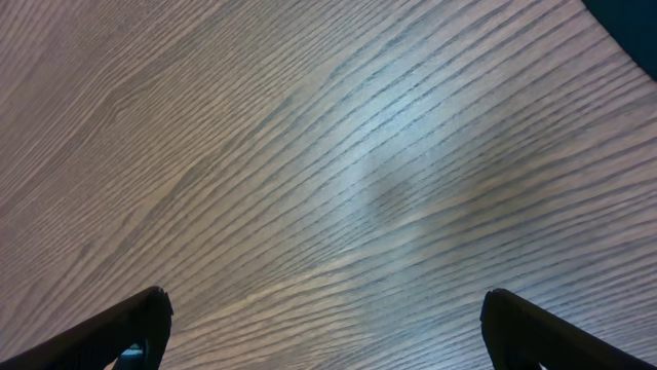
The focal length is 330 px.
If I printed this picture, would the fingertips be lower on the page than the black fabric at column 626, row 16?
Yes.
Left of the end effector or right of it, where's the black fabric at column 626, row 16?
Should be right.
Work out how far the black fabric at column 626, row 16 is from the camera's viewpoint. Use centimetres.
The black fabric at column 626, row 16 sits about 18.0 cm away.
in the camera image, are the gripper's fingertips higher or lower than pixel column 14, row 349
The gripper's fingertips are higher in the camera image.
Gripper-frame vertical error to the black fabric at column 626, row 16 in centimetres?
That's 7.9 cm up, gripper frame.
